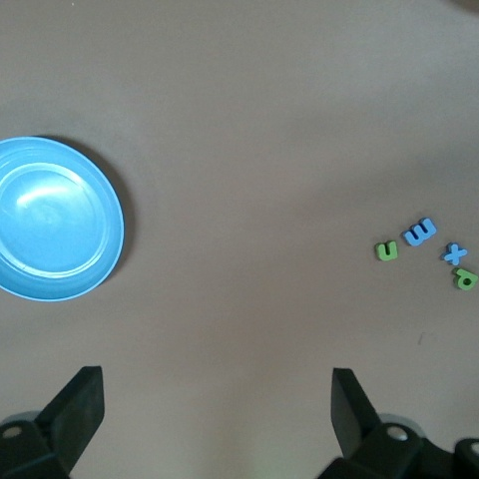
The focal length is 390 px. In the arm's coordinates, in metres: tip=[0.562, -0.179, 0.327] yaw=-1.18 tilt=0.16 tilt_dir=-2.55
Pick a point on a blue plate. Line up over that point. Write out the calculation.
Blue plate: at (37, 219)
Going straight down, the gripper lands at: (224, 228)
Error right in the image ≈ -0.230 m
Error up in the image ≈ 0.019 m
Image right, in the arm's axes = (cos(yaw), sin(yaw)) = (cos(-1.18), sin(-1.18)) = (0.381, -0.925)
Image up, in the arm's axes = (-sin(yaw), cos(yaw)) = (0.925, 0.381)
Move = error right * image right + error up * image up = -0.230 * (0.381, -0.925) + 0.019 * (0.925, 0.381) = (-0.070, 0.220) m
Goal = tip + move = (0.562, -0.179) + (-0.070, 0.220) = (0.492, 0.041) m
Distance to move = sqrt((-0.070)^2 + 0.220^2) = 0.231 m
Lined up before the move (within 0.02 m)? 0.231 >= 0.02, so no
